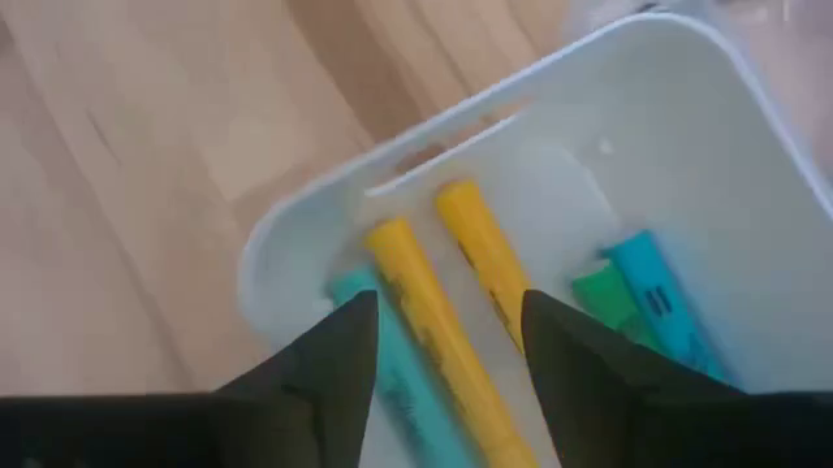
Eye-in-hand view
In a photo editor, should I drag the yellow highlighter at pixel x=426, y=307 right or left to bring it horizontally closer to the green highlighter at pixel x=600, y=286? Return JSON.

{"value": "right"}

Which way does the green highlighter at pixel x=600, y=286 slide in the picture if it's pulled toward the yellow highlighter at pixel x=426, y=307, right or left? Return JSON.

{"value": "left"}

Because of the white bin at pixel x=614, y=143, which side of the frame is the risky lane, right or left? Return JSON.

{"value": "right"}

